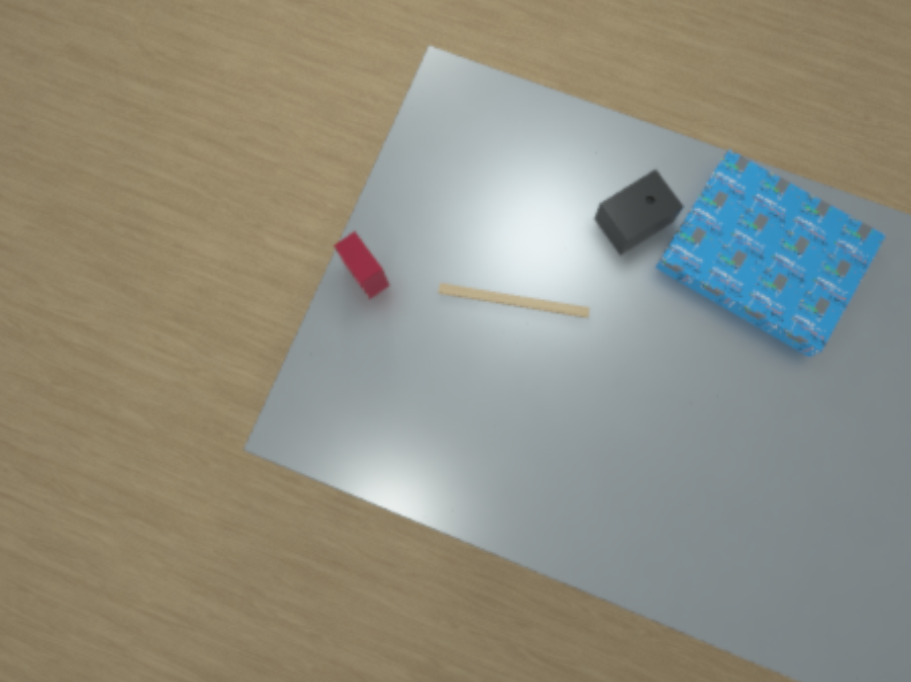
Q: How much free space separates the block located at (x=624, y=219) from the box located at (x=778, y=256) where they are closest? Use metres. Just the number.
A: 0.011
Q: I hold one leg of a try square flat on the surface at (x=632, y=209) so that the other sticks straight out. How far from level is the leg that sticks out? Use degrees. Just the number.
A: 90
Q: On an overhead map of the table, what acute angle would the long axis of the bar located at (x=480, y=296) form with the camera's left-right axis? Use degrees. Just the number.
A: 10
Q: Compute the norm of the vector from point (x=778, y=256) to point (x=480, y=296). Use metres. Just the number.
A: 0.426
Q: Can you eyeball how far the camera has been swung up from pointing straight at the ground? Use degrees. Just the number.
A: 13
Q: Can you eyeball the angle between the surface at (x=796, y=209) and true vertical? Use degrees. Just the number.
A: 90
